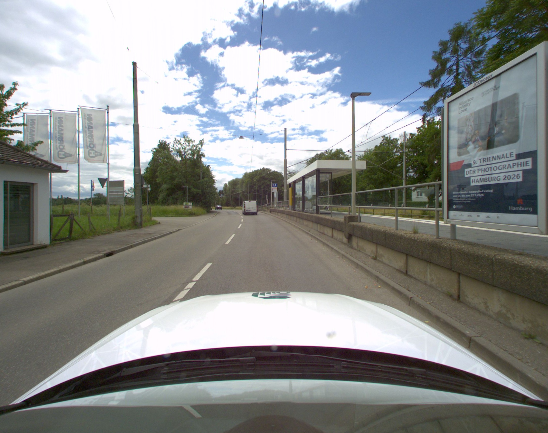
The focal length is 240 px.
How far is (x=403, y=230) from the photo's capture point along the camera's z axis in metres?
4.87

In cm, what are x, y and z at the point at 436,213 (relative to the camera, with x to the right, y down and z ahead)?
(266, -5, 396)

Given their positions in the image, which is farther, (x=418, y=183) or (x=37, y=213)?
(x=37, y=213)

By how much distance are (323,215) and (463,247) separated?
309 inches

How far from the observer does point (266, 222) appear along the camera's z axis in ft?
63.1

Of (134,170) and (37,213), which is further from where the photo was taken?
(134,170)

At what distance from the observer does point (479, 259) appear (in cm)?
290

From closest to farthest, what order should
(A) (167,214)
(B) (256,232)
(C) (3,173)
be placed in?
(C) (3,173)
(B) (256,232)
(A) (167,214)

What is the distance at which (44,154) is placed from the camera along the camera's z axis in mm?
14548

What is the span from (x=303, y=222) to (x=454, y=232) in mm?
10611

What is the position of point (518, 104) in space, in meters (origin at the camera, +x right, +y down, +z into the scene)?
(2.64, -1.20, 2.56)

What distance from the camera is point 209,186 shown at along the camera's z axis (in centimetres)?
4051

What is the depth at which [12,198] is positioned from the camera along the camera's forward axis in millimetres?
7389

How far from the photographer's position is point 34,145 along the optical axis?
11.5 m

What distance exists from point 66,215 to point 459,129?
11.9 m

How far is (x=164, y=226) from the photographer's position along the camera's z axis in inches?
613

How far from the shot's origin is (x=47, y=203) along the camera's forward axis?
7.98 m

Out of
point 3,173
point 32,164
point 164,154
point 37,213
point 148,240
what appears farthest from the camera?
point 164,154

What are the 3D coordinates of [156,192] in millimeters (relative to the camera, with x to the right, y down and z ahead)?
(-23359, -4835, 46008)

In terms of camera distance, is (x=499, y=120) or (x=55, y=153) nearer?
(x=499, y=120)

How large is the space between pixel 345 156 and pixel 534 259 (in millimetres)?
51579

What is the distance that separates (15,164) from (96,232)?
15.2ft

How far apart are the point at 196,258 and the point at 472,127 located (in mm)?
6608
